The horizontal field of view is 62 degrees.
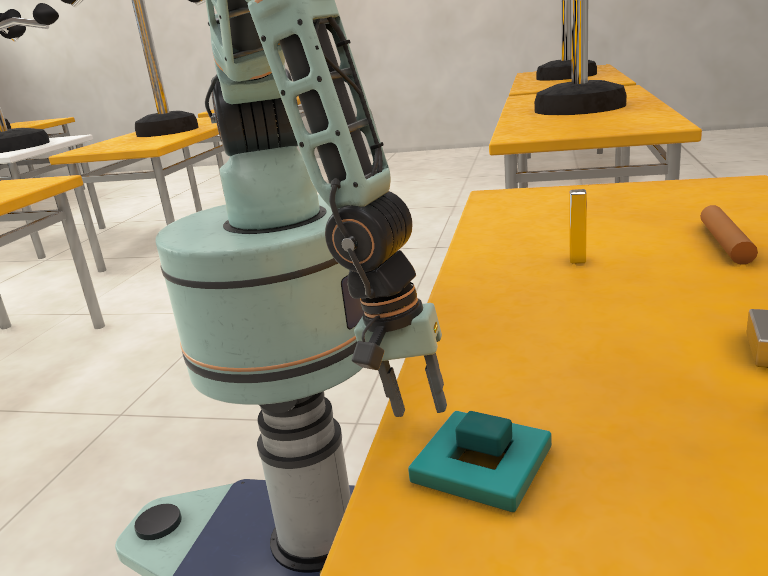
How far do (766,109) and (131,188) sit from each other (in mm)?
6186

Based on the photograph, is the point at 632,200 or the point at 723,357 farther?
the point at 632,200

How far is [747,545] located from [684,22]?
6.33 m

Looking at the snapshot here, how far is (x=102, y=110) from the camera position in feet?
24.29

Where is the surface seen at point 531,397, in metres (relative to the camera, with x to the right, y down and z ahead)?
(0.189, 0.140, 0.820)

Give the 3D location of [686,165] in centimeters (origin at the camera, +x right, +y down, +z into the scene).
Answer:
(232.4, -94.1, 492.8)

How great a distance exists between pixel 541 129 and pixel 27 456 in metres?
2.32

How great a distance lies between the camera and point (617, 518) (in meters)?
0.61

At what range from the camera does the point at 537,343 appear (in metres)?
0.95

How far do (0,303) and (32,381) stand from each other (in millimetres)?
790

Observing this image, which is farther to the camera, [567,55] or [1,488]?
[567,55]

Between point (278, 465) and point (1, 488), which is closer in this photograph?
point (278, 465)

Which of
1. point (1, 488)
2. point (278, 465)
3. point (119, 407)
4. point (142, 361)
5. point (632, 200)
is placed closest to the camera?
point (278, 465)

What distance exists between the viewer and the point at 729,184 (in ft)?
5.35

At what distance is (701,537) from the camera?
578mm

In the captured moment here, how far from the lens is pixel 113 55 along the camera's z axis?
7.12 meters

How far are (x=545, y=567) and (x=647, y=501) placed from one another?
0.14 m

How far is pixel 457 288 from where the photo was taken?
1.19m

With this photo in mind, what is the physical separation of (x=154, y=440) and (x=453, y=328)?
151.6 centimetres

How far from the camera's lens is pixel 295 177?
1.00m

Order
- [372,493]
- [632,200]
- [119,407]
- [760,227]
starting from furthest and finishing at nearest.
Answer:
[119,407]
[632,200]
[760,227]
[372,493]

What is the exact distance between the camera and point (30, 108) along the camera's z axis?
760.0cm

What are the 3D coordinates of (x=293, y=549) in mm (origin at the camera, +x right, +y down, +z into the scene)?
(-177, 513, 1258)
